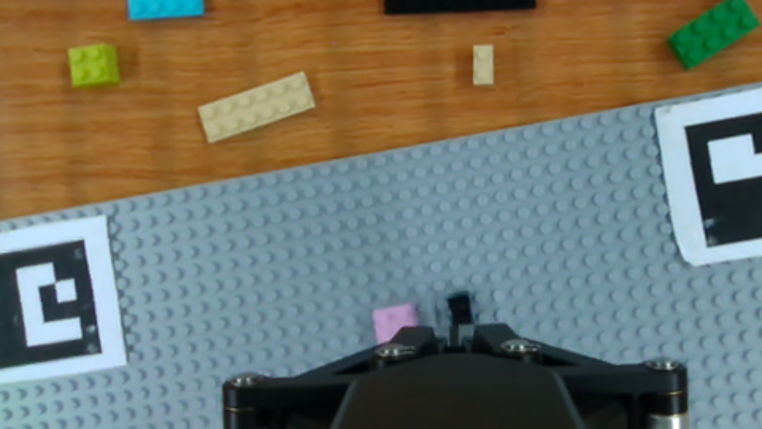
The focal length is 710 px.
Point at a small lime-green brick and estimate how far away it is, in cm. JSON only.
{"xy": [92, 57], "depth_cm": 30.8}
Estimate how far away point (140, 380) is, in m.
0.316
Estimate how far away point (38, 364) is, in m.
0.318
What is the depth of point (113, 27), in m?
0.320
